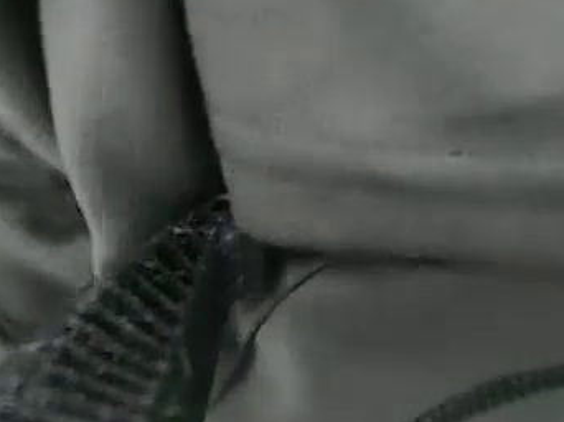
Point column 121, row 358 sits 96 millimetres from the camera.
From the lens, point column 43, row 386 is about 90 millimetres away.
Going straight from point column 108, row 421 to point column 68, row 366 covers 10 millimetres.
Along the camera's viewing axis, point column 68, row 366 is 93 millimetres out.
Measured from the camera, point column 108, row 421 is 87 millimetres away.
